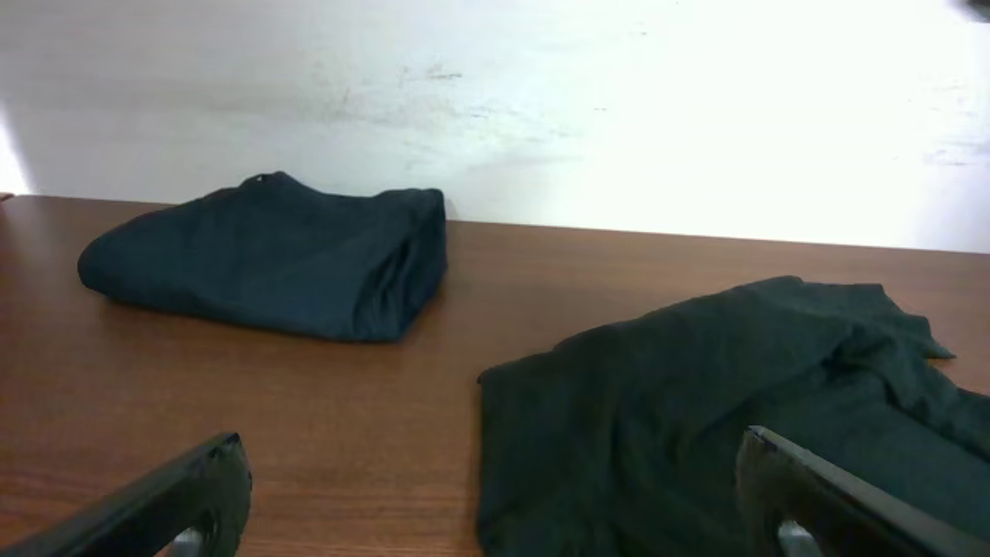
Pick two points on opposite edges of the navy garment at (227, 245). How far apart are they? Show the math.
Actual span ≈ 28.3 cm
Edge pixels: (108, 232), (443, 271)
Span in the image = √((443 - 108)² + (271 - 232)²) = 337 px
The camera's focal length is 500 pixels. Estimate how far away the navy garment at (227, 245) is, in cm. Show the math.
Depth = focal length · actual span / span in the image = 500 · 28.3 / 337 = 42.0 cm
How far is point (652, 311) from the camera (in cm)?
46.8
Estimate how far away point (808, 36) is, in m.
0.534
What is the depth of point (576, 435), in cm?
32.8
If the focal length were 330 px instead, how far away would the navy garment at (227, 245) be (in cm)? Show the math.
Depth = focal length · actual span / span in the image = 330 · 28.3 / 337 = 27.7 cm
